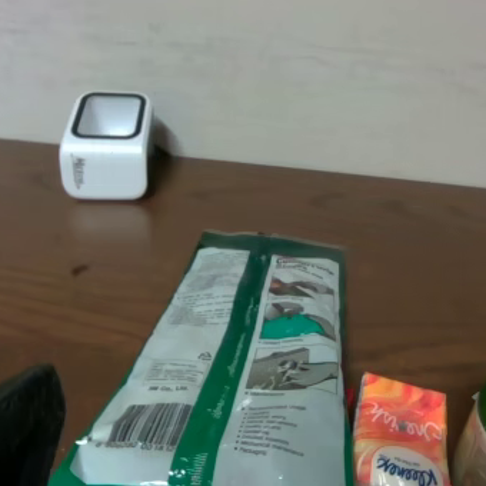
Prompt: For the next grasp on the packet at pixel (243, 356), shift left or shift right?
Response: left

Prompt: Camera-to-packet at pixel (243, 356) range? Report lengths in centimetres. Spell it out.
Response: twenty-eight centimetres

